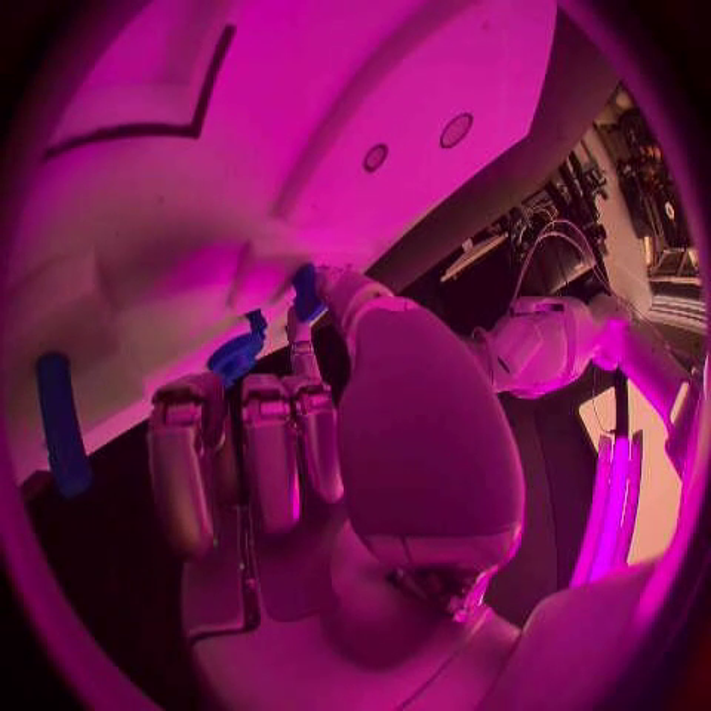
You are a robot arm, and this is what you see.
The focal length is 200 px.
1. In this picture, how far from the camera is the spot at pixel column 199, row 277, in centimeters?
7.6 centimeters
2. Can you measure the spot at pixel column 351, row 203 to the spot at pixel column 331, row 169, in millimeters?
30 millimeters
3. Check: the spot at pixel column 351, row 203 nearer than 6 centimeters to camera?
no
